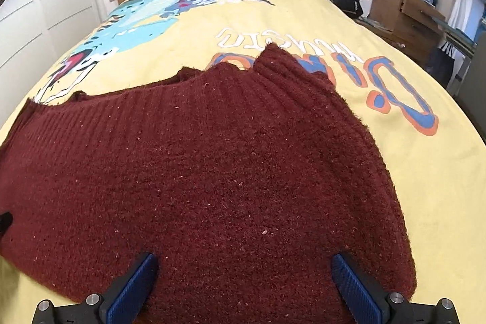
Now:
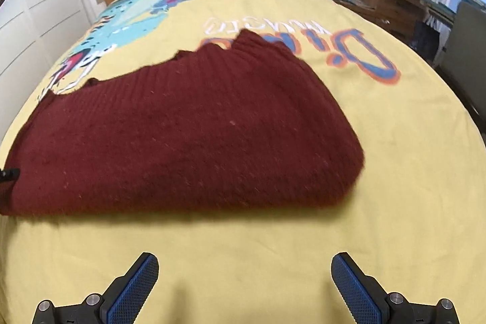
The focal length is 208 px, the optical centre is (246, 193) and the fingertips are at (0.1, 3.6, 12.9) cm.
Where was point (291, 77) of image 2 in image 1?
[336, 131]
